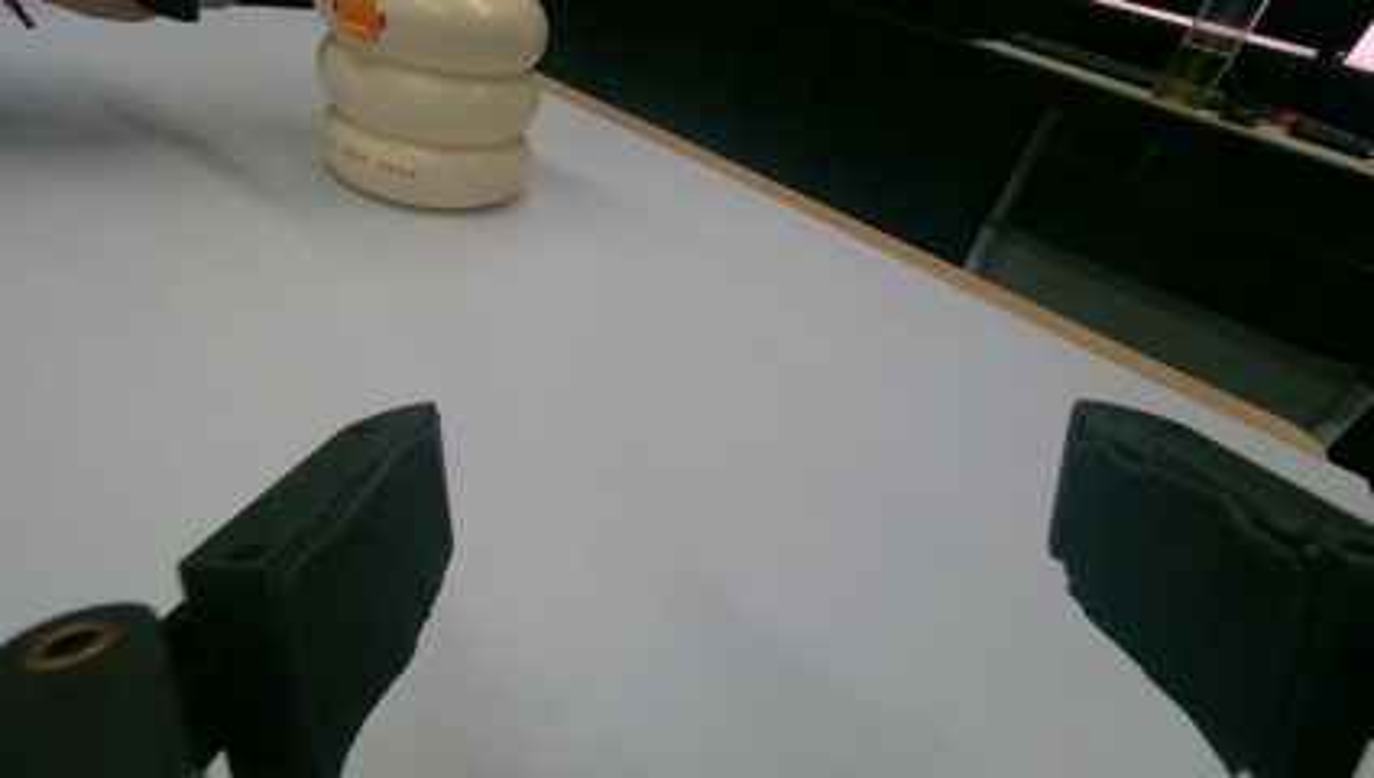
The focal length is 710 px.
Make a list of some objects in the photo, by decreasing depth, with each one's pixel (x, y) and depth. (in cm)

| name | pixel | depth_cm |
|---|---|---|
| black keyboard | [1145, 79] | 122.0 |
| cream ribbed lamp | [432, 102] | 31.1 |

